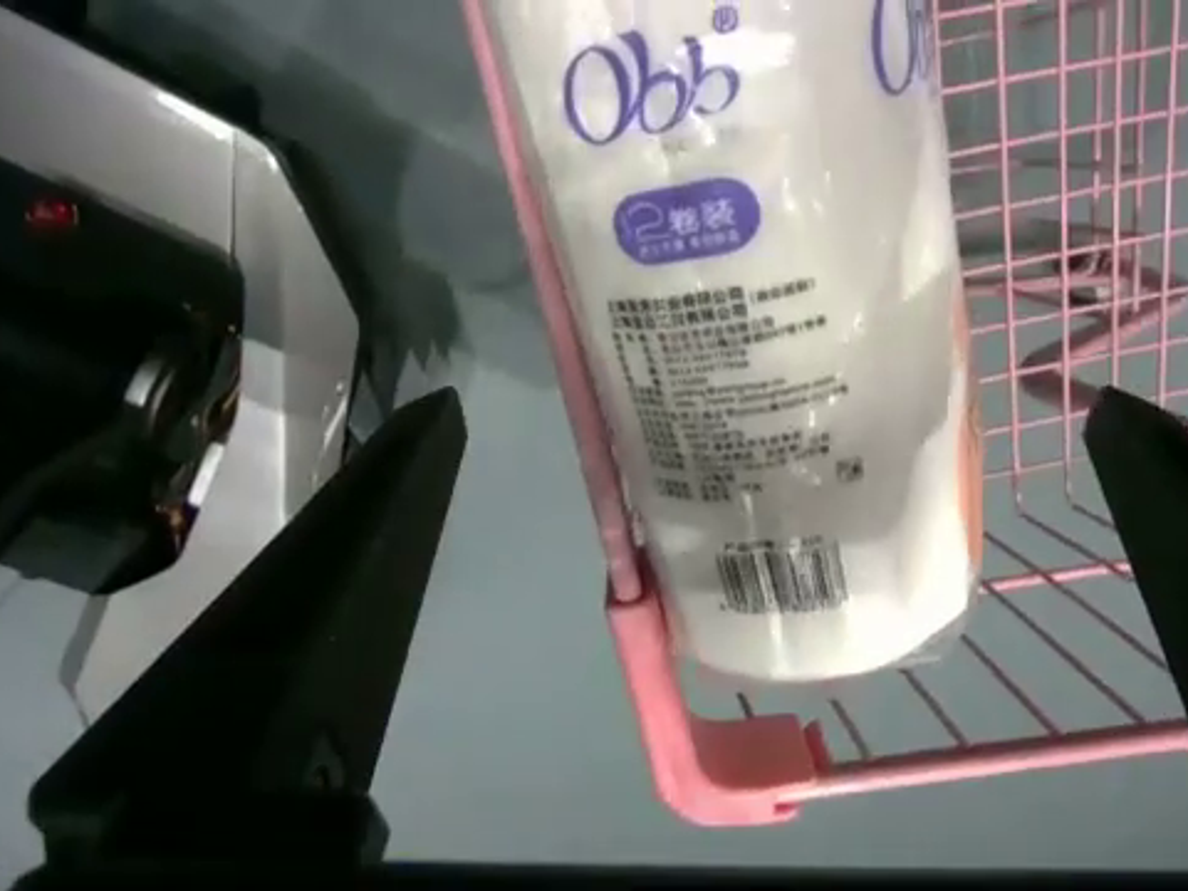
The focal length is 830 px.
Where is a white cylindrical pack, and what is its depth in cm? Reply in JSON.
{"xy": [761, 372], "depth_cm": 15.5}
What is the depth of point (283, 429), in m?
0.67
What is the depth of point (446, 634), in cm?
103.0
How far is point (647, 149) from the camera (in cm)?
14.0
